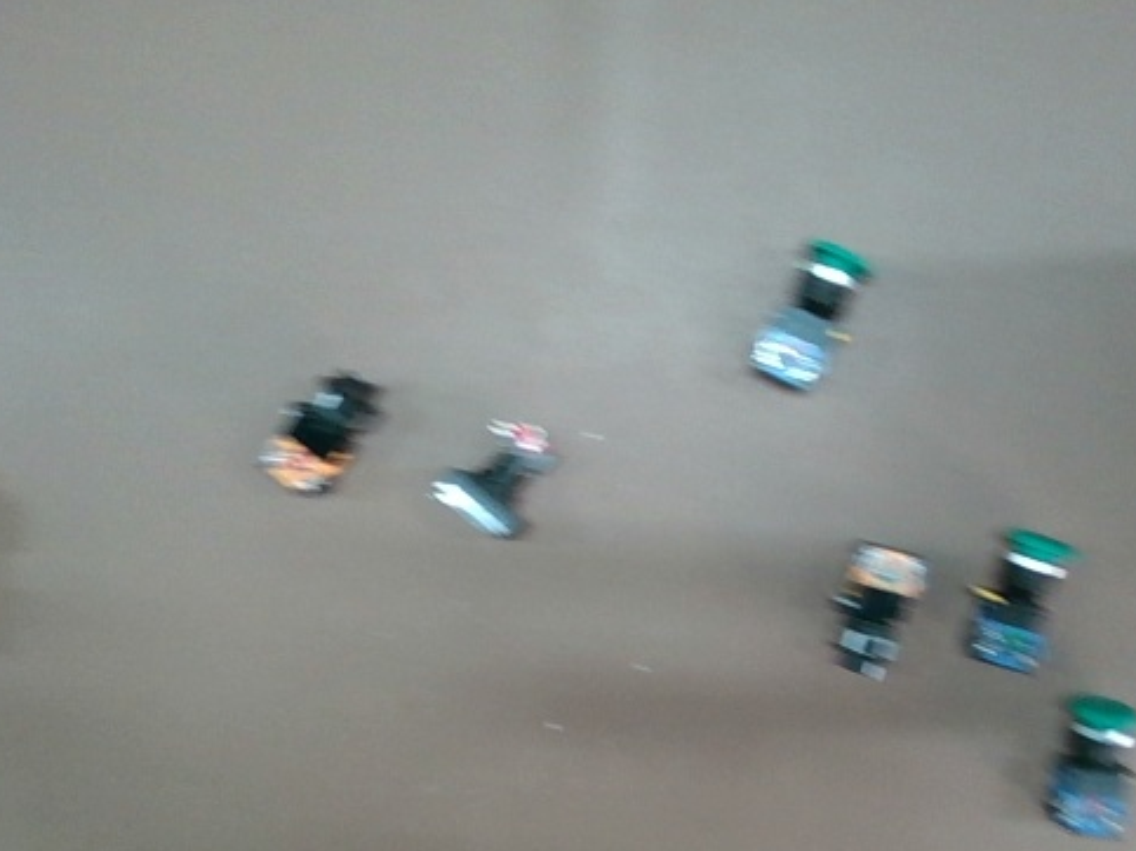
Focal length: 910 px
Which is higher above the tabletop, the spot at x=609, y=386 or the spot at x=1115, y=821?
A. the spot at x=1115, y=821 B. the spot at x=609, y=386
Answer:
A. the spot at x=1115, y=821
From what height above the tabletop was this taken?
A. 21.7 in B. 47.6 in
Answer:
A. 21.7 in
